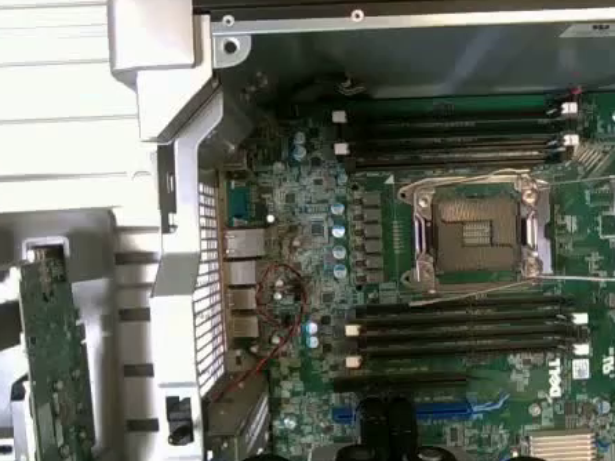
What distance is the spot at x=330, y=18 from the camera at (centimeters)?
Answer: Its depth is about 21.3cm.
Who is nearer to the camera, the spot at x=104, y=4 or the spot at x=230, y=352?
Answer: It looks like the spot at x=230, y=352 is nearer.
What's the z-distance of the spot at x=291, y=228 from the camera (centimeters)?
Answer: About 36.1cm.
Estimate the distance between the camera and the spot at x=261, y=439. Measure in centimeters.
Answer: The spot at x=261, y=439 sits about 31.7cm away.
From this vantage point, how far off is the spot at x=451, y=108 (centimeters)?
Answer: 35.5cm, roughly.
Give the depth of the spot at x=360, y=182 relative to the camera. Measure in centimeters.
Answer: The depth is 35.9cm.
